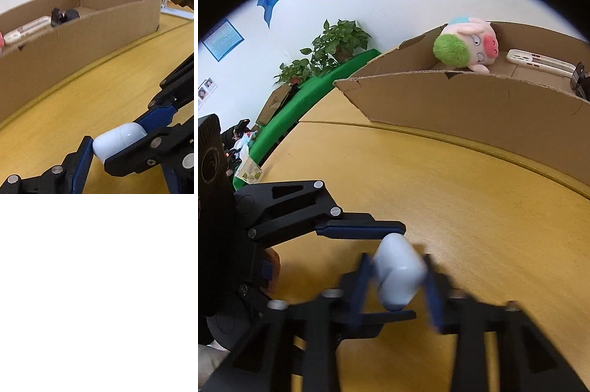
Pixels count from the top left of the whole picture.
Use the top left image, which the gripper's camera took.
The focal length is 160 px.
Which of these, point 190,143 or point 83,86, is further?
point 83,86

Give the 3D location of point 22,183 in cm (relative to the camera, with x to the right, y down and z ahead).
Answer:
(-4.7, 5.0, 7.6)

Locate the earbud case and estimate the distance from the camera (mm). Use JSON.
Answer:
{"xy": [119, 142], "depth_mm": 108}

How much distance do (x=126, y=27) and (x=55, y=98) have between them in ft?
0.500

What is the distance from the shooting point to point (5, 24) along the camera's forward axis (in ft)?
1.213

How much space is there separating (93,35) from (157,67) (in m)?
0.104

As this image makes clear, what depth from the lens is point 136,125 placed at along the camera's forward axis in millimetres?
112

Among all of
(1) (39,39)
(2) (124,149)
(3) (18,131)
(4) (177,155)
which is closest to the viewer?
(4) (177,155)

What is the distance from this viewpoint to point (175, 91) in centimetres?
10.9

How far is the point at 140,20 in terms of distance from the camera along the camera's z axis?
23.9cm

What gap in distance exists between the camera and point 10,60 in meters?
0.143

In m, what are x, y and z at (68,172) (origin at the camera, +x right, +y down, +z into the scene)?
(-0.018, 0.043, 0.082)

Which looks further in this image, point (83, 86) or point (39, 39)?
point (83, 86)

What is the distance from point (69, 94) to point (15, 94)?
0.236 ft

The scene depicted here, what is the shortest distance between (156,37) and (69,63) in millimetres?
190

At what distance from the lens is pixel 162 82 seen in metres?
0.133

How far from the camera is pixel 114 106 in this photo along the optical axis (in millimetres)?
180

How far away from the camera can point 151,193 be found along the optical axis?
0.109 meters
